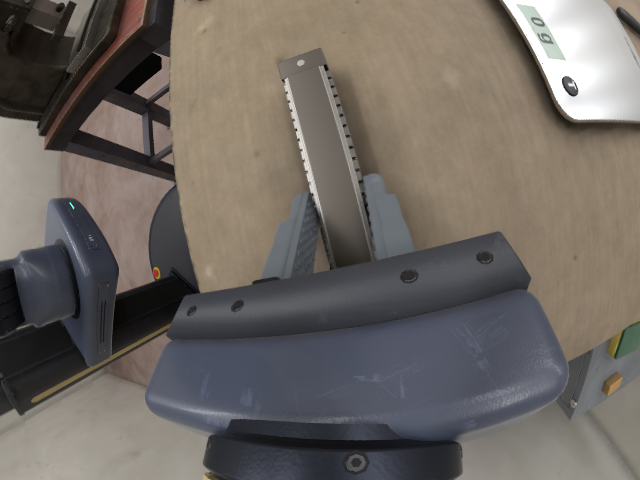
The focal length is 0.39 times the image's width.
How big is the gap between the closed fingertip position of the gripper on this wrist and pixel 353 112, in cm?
6.6

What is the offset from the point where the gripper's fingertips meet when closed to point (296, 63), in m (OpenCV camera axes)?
(-0.028, -0.091, -0.014)

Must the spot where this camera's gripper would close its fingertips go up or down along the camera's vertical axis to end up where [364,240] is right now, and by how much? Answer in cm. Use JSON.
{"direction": "down", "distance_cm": 2.7}

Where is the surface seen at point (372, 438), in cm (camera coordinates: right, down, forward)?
(0.9, 3.3, 3.2)

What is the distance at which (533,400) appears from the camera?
2.7 cm

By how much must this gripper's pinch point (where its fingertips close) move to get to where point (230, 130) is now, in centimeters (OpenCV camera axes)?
(-8.7, -6.4, 3.3)

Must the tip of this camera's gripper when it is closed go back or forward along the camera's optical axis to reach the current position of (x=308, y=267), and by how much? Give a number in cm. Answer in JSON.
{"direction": "back", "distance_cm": 3.5}

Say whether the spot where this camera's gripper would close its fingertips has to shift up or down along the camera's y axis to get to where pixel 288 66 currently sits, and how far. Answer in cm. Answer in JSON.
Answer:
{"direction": "up", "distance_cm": 9.0}

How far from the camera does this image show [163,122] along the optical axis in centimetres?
99.4

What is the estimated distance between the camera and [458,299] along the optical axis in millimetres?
49

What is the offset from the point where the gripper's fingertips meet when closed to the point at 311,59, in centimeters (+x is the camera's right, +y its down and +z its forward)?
(-1.8, -9.2, -1.7)

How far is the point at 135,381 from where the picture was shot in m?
1.465

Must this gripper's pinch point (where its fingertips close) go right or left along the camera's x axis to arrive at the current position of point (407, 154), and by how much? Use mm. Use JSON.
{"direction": "right", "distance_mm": 47}

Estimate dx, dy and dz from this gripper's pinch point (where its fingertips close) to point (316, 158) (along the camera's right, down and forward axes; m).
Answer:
(-0.015, -0.021, -0.012)

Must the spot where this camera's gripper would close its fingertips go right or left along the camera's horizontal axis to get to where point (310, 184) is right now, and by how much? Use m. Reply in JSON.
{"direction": "left", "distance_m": 0.018}

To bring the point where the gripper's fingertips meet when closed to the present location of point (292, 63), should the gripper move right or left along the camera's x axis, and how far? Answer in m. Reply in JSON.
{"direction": "left", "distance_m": 0.031}

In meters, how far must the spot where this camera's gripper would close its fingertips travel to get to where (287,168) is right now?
0.052

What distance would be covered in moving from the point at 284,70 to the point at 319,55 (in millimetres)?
25
